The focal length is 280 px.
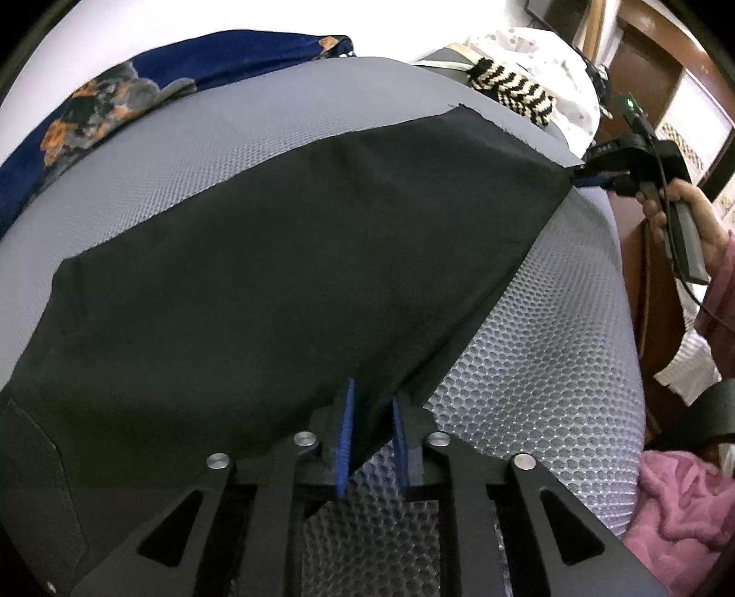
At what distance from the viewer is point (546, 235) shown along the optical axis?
7.76 inches

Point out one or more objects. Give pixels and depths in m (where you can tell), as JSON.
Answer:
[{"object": "dark blue flowered cloth", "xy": [115, 101]}, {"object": "grey honeycomb-mesh cushion", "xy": [542, 368]}, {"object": "black woven pants", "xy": [276, 257], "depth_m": 0.147}, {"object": "pink sleeve", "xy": [721, 294]}]

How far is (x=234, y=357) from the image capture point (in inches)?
4.71

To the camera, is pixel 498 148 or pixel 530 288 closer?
pixel 530 288

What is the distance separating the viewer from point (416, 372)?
12.8 centimetres

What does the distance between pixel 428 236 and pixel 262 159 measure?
159 millimetres

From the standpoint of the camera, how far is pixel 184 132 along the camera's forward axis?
0.23m

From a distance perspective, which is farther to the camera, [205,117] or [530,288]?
[205,117]

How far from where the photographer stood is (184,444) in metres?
0.10

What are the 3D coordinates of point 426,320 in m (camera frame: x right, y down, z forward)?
(0.029, 0.004, 0.141)

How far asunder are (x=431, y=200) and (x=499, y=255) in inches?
2.39

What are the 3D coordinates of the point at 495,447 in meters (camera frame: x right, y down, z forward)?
(0.060, 0.064, 0.114)

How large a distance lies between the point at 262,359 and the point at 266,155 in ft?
0.61

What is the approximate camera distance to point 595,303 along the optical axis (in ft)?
0.53

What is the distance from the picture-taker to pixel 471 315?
0.486ft

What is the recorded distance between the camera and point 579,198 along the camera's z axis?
244 mm

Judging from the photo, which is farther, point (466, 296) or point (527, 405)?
point (466, 296)

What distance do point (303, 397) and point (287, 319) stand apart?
0.04 meters
